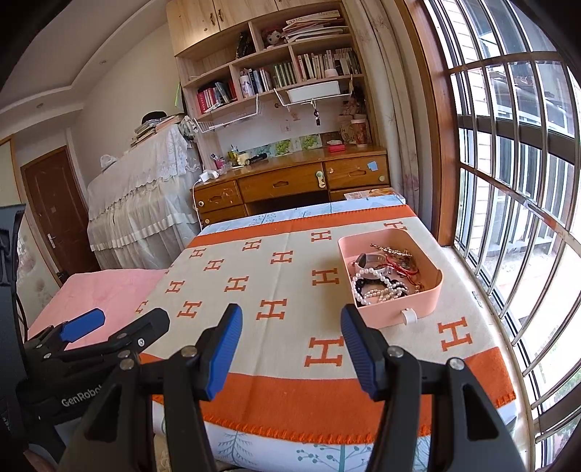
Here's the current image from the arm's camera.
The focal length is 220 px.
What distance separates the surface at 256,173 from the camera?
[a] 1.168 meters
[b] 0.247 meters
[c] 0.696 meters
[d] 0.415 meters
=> a
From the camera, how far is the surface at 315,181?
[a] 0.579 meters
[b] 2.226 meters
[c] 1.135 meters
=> c
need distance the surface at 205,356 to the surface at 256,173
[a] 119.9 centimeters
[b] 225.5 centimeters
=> a
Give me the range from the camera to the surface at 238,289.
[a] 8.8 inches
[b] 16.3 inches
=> b
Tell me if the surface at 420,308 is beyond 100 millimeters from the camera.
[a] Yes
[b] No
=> a
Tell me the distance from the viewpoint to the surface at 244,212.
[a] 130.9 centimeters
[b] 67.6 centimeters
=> a
